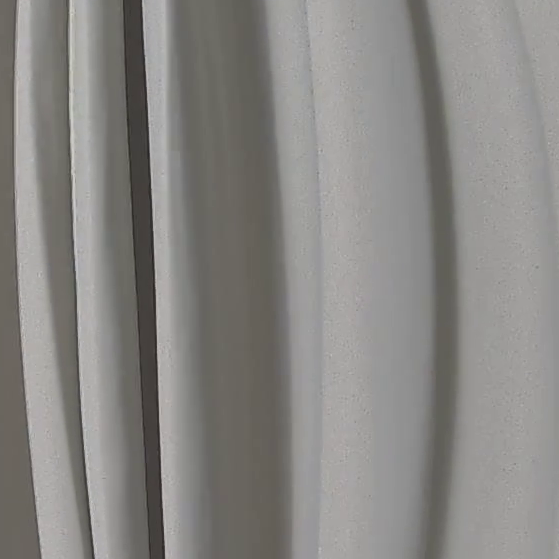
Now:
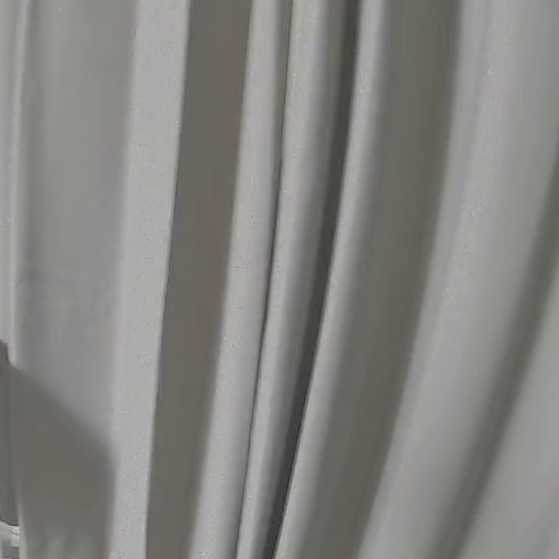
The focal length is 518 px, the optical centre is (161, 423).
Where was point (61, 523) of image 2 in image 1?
out of view
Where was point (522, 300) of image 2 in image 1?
[413, 538]
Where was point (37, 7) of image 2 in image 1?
out of view
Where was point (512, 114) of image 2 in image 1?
[366, 319]
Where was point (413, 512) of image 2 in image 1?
out of view
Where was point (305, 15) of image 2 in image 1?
[79, 243]
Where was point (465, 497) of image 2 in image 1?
out of view
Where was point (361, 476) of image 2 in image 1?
out of view
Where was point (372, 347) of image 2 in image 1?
out of view
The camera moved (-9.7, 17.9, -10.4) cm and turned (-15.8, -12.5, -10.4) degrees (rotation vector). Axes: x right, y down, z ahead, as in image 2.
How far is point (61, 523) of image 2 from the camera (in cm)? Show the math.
Match in image 1: out of view, so can't triangulate
Estimated depth ≈ 87.7 cm
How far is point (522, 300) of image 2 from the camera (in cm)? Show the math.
Match in image 1: (413, 538)
Lens distortion: too large to triangulate
Estimated depth ≈ 51.2 cm
